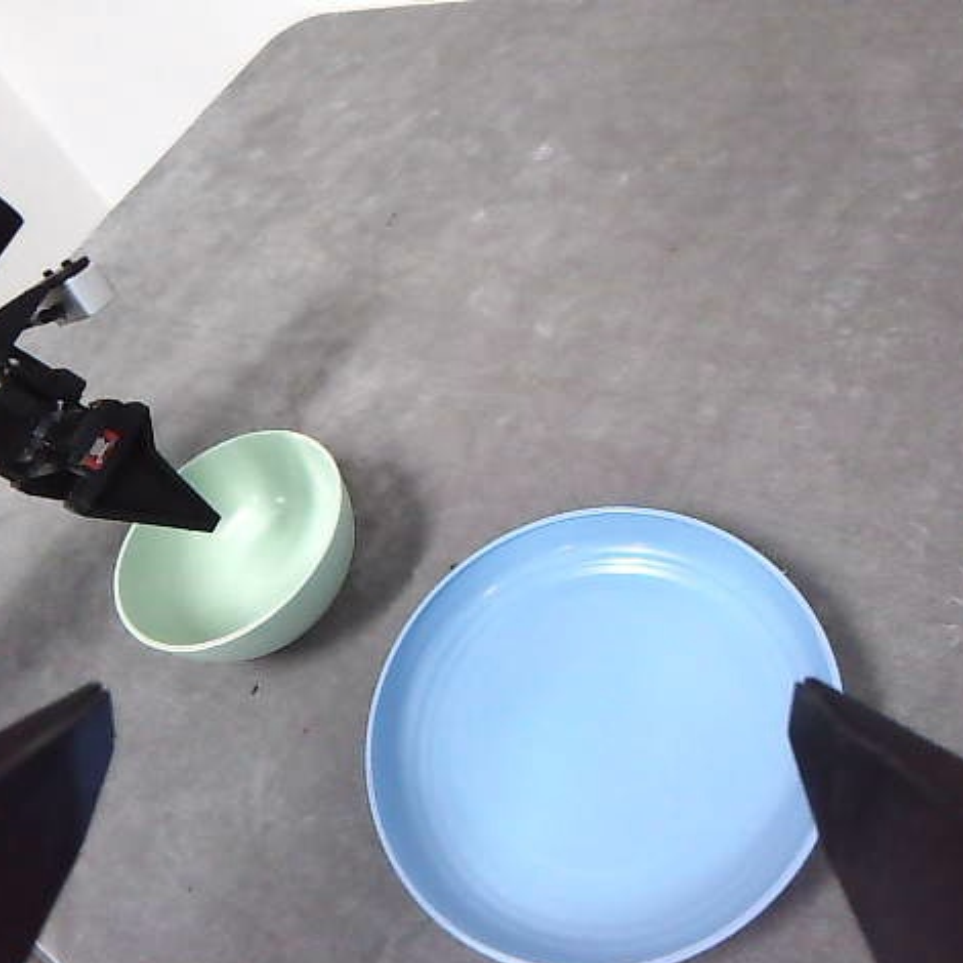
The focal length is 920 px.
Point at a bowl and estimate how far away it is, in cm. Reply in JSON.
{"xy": [226, 595], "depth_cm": 52.4}
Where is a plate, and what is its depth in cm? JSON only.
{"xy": [591, 808], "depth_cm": 37.7}
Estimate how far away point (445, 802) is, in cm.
39.7
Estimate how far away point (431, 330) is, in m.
0.60
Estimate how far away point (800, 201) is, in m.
0.54
